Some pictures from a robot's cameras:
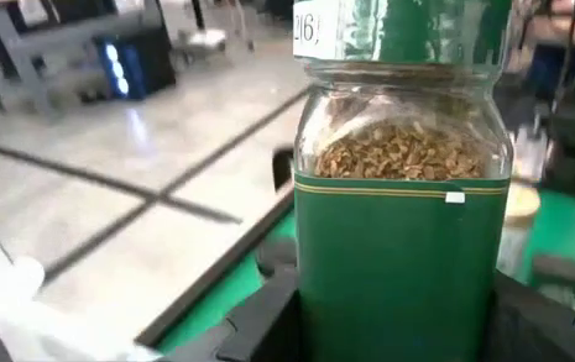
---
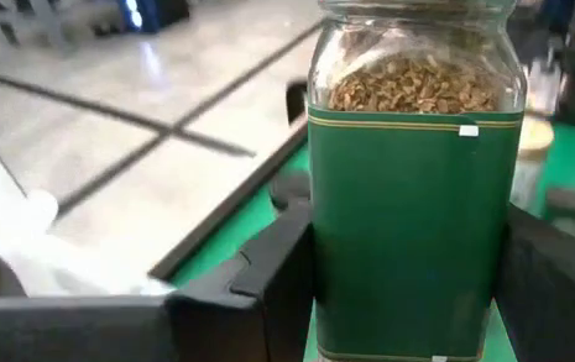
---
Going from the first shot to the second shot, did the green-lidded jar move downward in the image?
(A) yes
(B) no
B
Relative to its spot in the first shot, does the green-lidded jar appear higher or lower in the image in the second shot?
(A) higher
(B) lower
A
